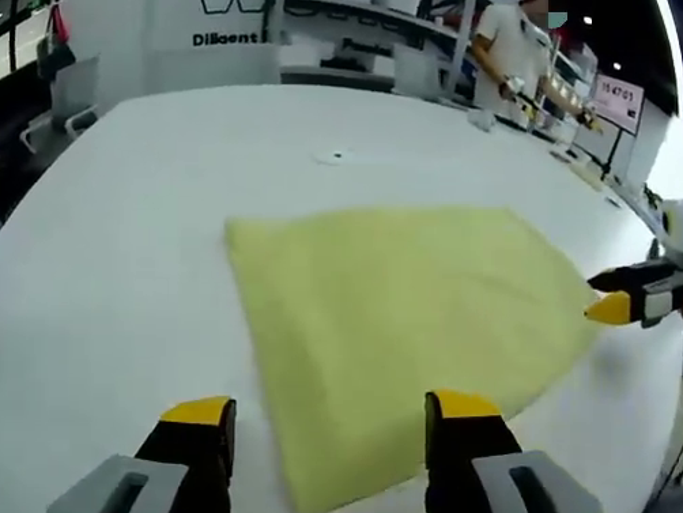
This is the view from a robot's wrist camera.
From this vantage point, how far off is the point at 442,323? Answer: 7.7 inches
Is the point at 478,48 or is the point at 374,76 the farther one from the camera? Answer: the point at 374,76
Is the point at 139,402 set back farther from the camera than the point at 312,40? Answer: nope
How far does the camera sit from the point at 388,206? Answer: 11.8 inches
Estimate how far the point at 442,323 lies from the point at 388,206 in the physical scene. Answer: 5.8 inches
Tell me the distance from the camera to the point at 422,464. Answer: 4.8 inches
